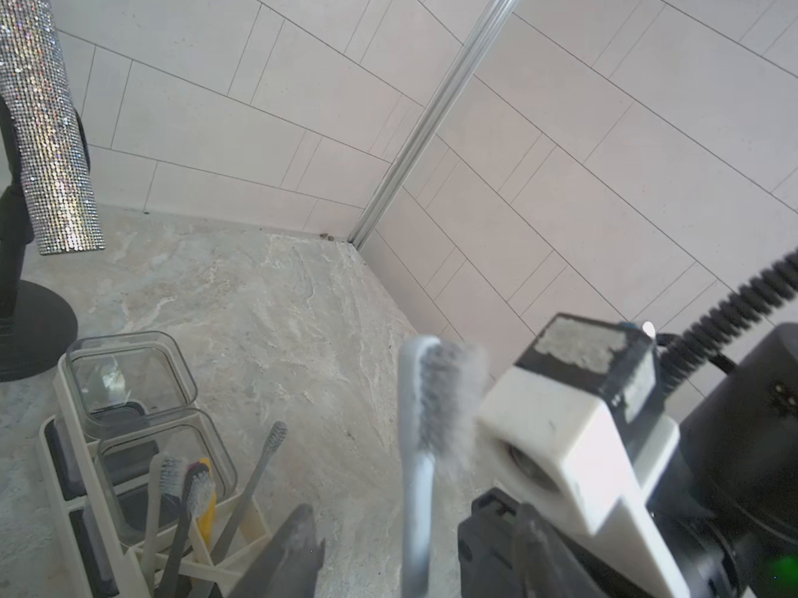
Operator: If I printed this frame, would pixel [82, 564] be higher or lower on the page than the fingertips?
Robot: Lower.
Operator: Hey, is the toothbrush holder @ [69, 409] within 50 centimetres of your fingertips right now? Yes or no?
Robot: Yes.
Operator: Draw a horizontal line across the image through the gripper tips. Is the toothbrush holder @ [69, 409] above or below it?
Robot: Above.
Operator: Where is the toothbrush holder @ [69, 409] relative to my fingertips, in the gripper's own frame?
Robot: Left: 24.4 centimetres, down: 10.7 centimetres, forward: 15.2 centimetres.
